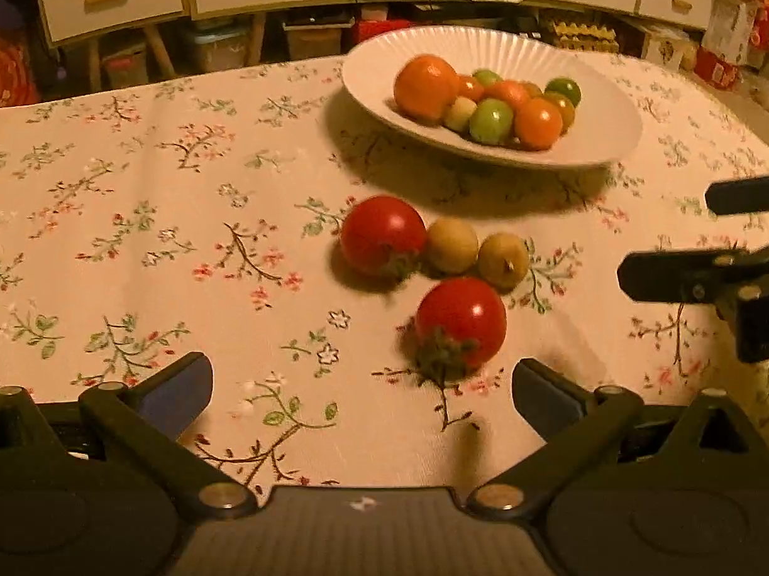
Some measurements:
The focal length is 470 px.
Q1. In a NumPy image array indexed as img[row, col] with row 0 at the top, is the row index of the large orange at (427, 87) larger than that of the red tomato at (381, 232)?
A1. no

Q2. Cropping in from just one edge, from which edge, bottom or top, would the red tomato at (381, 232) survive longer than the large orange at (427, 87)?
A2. top

